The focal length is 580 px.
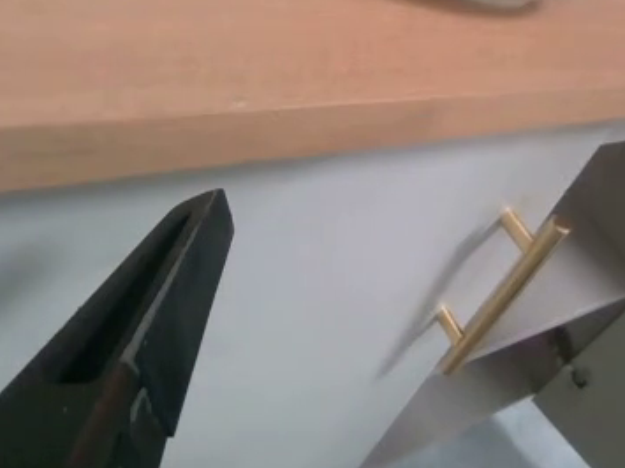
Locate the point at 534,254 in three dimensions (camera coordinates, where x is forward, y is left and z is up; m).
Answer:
(0.279, -0.112, -0.010)

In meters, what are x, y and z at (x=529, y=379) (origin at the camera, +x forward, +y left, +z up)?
(0.872, -0.342, -0.230)

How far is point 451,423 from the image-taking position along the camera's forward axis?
80.8cm

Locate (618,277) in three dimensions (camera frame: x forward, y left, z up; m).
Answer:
(0.676, -0.386, -0.054)

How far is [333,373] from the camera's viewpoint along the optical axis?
351mm

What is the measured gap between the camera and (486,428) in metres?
0.961

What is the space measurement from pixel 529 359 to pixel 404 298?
650 millimetres

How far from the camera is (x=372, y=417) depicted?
0.474 meters

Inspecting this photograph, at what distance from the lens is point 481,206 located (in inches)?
10.83

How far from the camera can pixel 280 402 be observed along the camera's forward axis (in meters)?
0.346

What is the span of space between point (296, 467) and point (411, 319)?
20.3 centimetres

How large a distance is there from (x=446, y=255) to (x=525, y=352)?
661mm

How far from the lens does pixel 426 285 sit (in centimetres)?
31.4

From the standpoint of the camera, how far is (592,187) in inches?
28.34

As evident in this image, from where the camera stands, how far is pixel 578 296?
64.2 cm

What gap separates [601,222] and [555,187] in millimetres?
483

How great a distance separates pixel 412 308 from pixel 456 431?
550mm

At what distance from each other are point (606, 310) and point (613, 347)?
5.1 centimetres
